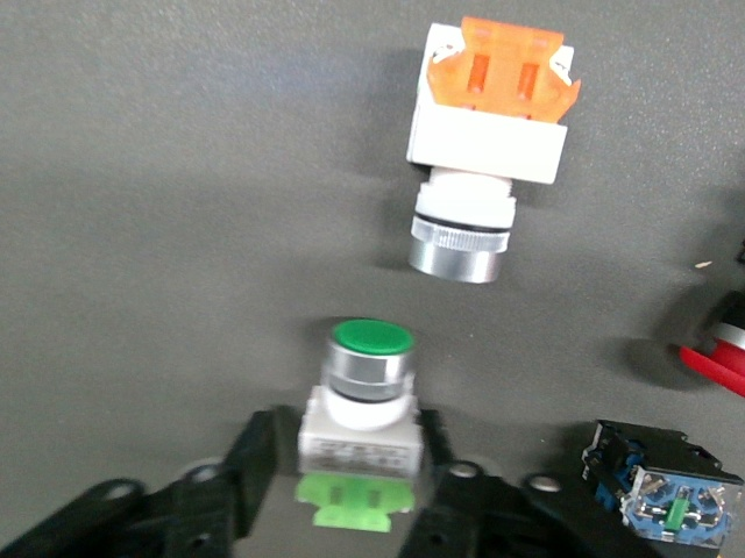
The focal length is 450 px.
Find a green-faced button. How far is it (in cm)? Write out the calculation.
Position in the image: (376, 337)
Endpoints: (334, 337), (412, 337)
Size in the image = 412 - 334 = 78 px
Physical size ≈ 2.4 cm
Distance from the camera = focal length * physical size / size in the image = 450 * 2.4 / 78 = 13.8 cm
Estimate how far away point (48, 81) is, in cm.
13.4
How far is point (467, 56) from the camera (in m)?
0.106
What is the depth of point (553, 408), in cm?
16.2
